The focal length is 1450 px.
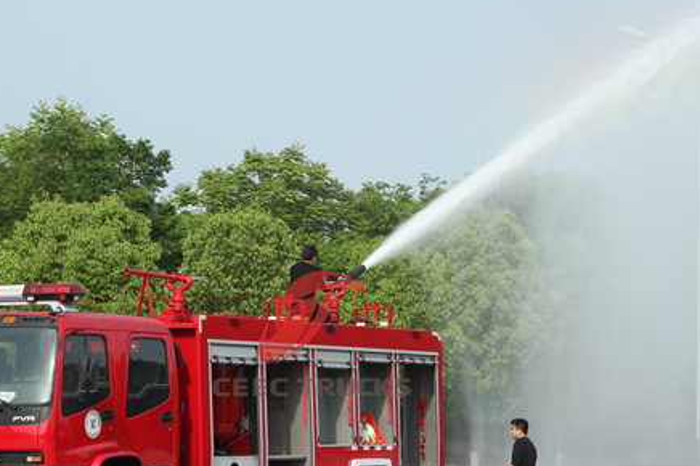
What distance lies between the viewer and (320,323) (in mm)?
19653

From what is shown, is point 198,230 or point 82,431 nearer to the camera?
point 82,431

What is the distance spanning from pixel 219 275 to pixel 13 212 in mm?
26173

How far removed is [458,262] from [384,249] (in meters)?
44.0

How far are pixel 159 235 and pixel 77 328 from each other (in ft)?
203

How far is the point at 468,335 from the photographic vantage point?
63.7 metres

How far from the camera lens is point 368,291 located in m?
63.2

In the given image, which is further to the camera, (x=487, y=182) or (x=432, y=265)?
(x=432, y=265)

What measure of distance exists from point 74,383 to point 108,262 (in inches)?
1527

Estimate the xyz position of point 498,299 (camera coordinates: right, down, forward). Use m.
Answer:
(6.51, 2.92, 63.26)

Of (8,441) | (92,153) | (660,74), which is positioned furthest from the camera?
(92,153)

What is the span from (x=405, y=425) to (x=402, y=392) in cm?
54

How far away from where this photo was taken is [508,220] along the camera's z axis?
64606 mm

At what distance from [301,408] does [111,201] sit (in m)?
40.8

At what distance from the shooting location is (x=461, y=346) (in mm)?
63159

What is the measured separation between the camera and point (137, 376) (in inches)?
681

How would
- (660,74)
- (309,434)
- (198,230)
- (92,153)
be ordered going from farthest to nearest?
(92,153) > (198,230) > (660,74) > (309,434)

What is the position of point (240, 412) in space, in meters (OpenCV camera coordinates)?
(-1.42, 2.31, 18.74)

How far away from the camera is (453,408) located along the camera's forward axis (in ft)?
226

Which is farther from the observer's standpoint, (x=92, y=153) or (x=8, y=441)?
(x=92, y=153)

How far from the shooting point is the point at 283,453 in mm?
19250

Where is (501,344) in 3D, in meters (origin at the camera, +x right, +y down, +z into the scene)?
(6.70, 4.93, 63.66)

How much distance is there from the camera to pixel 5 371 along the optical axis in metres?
16.4
